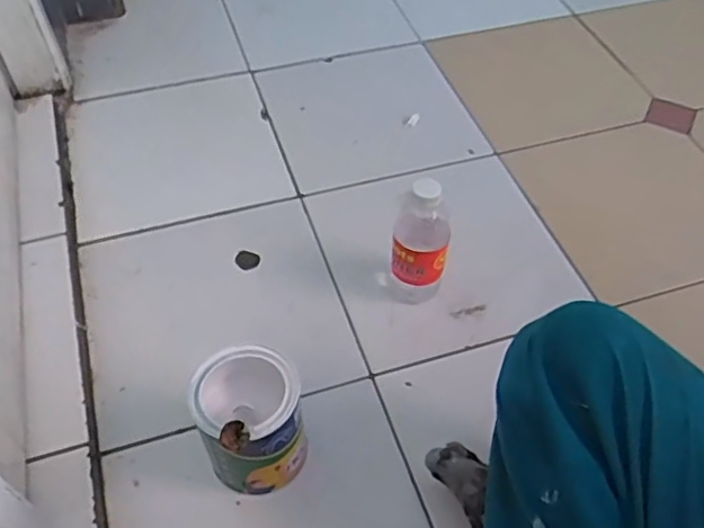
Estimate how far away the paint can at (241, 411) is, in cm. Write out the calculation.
Edge pixels: (247, 345), (248, 495)
Physical size ≈ 14.3 cm
Size in pixels = √((248 − 247)² + (495 − 345)²) = 150 px
Focal length ≈ 680 px
Distance = focal length × physical size / size in pixels = 680 × 14.3 / 150 = 64.8 cm
